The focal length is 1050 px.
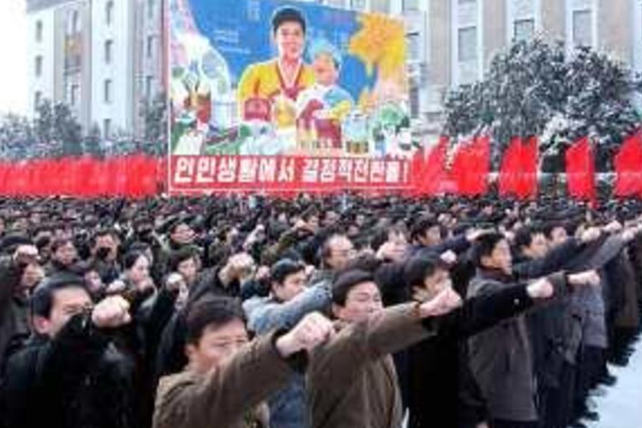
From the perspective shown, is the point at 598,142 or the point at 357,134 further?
the point at 598,142

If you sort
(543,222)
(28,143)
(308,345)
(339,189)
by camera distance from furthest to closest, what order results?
(28,143), (339,189), (543,222), (308,345)

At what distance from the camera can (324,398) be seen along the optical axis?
337 cm

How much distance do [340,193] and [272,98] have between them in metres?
2.40

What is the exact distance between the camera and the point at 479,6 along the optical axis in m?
37.2

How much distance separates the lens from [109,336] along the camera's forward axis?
2.84 meters

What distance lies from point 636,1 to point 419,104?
862cm

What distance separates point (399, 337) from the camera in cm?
283

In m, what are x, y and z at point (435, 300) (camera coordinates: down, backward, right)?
(0.22, -2.71, 0.30)

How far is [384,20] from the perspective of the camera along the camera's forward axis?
65.8 ft

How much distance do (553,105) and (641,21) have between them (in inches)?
258

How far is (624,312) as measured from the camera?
9012 millimetres

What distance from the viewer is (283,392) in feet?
11.0

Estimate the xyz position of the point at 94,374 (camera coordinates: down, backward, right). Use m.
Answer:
(0.58, -3.80, -0.82)

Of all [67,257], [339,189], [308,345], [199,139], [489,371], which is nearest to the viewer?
[308,345]

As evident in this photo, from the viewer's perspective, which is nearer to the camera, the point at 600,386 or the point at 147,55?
the point at 600,386

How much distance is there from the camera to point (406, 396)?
4.36 metres

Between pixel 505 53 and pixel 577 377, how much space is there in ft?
79.5

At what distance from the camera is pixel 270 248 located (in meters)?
6.59

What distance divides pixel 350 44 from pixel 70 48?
36315mm

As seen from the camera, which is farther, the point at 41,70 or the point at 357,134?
the point at 41,70

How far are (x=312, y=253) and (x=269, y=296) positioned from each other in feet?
6.50

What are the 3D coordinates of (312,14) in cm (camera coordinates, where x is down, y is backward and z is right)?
(-343, -1803, -14)
